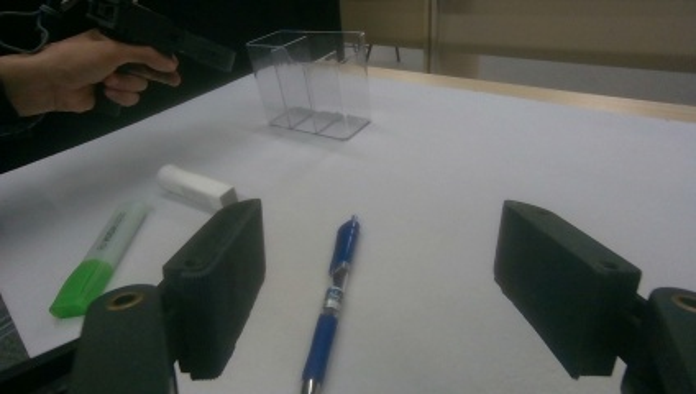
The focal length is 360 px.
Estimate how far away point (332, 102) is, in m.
0.38
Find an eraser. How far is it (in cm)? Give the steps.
Pixel: (204, 191)
Edges: (193, 200), (201, 176)
Size in the image = √((201 - 193)² + (200 - 176)²) = 25 px
True size ≈ 2.4 cm
Depth = focal length · true size / size in the image = 360 · 2.4 / 25 = 34.6 cm
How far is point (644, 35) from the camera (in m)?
1.25
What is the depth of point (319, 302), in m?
0.23
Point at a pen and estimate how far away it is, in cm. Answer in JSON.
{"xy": [348, 230], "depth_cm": 26.5}
